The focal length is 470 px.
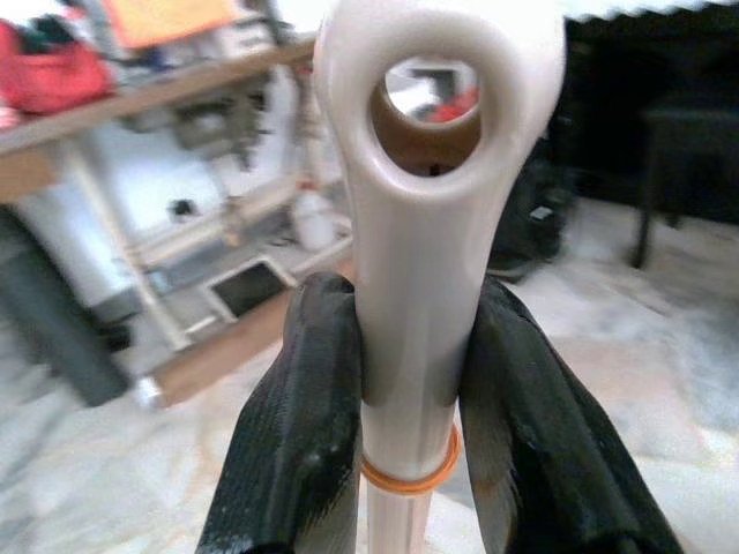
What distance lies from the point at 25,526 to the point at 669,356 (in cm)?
135.9

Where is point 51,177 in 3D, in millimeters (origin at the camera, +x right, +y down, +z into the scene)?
(-621, -189, 910)

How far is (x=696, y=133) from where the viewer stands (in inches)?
37.26

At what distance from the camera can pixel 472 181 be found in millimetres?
62

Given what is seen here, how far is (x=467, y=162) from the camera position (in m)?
0.063

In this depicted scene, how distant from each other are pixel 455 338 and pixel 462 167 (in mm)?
30

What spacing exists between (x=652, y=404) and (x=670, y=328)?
0.216 m

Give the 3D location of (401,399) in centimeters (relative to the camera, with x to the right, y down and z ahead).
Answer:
(0.5, 2.3, 8.9)

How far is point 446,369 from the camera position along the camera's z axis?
8.3cm

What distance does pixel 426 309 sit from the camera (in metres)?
0.073

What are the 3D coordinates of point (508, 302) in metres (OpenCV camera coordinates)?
(0.026, 0.005, 0.091)

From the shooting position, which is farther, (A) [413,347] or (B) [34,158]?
(B) [34,158]

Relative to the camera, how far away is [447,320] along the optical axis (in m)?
0.076

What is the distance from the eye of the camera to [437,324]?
0.075 metres

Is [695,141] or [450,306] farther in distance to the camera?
[695,141]

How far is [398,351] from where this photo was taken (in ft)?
0.260

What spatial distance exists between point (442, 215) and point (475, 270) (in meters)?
0.015

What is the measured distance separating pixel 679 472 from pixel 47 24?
4.819ft

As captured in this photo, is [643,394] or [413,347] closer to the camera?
[413,347]

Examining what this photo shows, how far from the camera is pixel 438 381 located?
0.278ft

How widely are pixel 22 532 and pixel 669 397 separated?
130.4 cm
